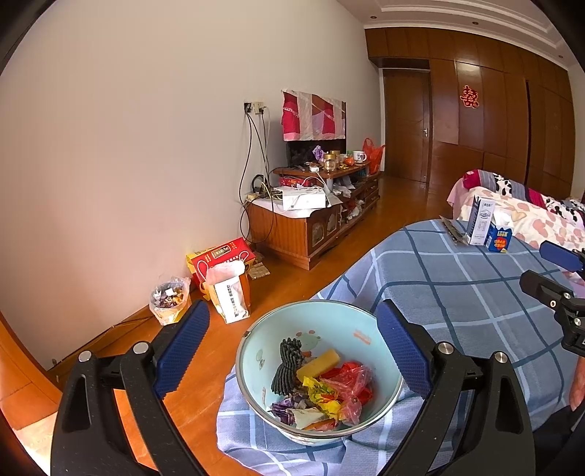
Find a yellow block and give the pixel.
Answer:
(318, 364)

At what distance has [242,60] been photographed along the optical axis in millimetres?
1124

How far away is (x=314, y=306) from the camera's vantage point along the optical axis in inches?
14.01

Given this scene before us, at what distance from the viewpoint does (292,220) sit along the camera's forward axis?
132.0 centimetres

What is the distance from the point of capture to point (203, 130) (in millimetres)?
1108

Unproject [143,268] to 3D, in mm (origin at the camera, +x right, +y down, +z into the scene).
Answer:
(-805, 149, 1023)

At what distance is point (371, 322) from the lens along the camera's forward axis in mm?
316

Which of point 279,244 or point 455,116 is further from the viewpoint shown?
point 455,116

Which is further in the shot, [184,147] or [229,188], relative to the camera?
[229,188]

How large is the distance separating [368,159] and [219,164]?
1.435 meters

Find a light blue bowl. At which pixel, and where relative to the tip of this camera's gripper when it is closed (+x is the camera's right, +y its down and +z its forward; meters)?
(255, 340), offset (-0.055, 0.113, 0.180)

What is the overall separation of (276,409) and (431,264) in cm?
39.7

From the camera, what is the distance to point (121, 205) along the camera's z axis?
0.853 m

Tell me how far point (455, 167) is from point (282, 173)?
2779mm

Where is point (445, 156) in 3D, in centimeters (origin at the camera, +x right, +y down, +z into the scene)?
(229.9, -128.3, 267.1)

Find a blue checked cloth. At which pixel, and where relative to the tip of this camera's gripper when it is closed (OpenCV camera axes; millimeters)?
(456, 293), offset (295, 58, 190)

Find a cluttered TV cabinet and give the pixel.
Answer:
(307, 223)

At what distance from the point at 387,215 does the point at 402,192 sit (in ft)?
3.573

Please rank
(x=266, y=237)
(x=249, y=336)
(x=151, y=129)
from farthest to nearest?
(x=266, y=237), (x=151, y=129), (x=249, y=336)

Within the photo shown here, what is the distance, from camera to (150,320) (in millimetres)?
1031

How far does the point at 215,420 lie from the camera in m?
0.619

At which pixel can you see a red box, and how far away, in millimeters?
(219, 256), 1180 millimeters
